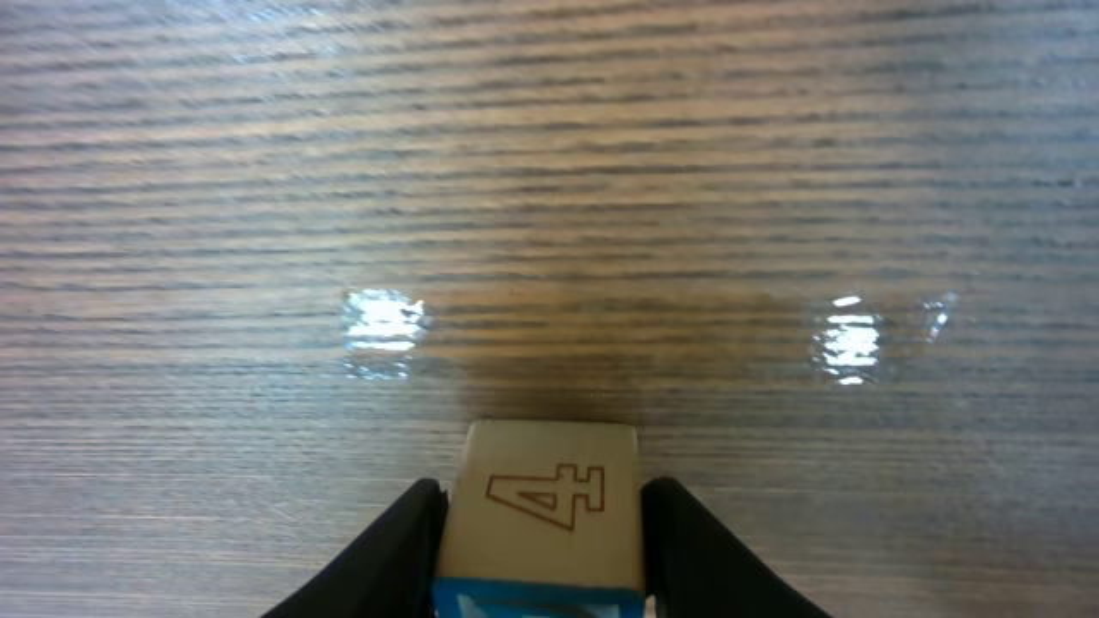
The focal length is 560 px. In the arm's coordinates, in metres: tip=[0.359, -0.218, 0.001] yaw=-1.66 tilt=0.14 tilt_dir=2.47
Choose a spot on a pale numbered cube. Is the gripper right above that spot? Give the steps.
Pale numbered cube: at (546, 505)
Where the gripper would land: (552, 456)
Offset right in the image ≈ 0.000 m
Offset up in the image ≈ 0.010 m (as if seen from straight overhead; perspective puts the point's pixel below the landing spot)
Image right, in the arm's axes = (cos(yaw), sin(yaw)) = (cos(-1.66), sin(-1.66)) = (-0.089, -0.996)
Image up, in the arm's axes = (-sin(yaw), cos(yaw)) = (0.996, -0.089)
Move = offset right × image right + offset up × image up = 0.000 × (-0.089, -0.996) + 0.010 × (0.996, -0.089) = (0.010, -0.001) m
Target = tip + move = (0.359, -0.218) + (0.010, -0.001) = (0.369, -0.219) m
Distance to move = √(0.010² + (-0.001)²) = 0.010 m
Lined up (within 0.02 m)? 0.010 < 0.02, so yes
